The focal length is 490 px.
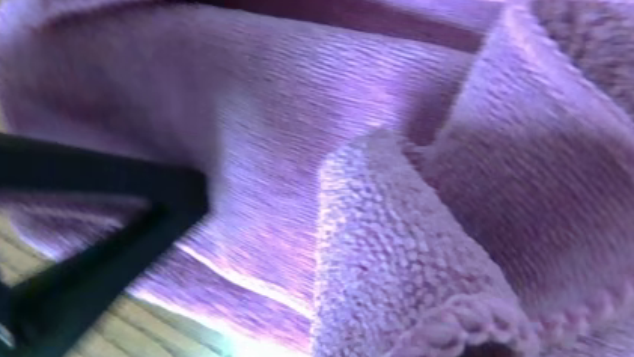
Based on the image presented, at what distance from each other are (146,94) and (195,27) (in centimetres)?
2.6

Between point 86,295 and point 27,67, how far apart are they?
0.243 ft

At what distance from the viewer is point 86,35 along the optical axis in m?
0.144

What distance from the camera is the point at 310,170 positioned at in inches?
5.33

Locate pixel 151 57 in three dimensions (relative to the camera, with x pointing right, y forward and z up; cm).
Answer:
(-4.7, 14.2, 3.4)

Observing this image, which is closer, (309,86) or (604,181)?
(604,181)

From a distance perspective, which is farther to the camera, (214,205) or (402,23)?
(214,205)

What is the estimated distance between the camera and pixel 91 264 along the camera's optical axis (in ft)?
0.421

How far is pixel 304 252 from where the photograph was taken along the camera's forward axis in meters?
0.140

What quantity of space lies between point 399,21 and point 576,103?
0.159 feet

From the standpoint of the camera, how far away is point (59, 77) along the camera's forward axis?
15.1 centimetres

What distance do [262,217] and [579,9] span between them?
0.314 feet

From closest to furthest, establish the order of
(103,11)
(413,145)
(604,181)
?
1. (604,181)
2. (413,145)
3. (103,11)

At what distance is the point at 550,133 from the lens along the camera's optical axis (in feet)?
0.325

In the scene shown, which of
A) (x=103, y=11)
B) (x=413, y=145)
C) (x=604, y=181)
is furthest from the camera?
(x=103, y=11)

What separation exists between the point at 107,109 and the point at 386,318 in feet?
0.383

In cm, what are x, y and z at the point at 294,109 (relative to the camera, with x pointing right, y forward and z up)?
(-0.6, 13.3, 1.8)

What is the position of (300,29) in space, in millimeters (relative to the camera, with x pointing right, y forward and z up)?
(-4, 129, 38)

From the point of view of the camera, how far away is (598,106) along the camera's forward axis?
0.095m

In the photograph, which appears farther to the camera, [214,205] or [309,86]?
[214,205]

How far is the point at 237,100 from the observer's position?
13.9 centimetres

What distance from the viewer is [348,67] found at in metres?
0.125
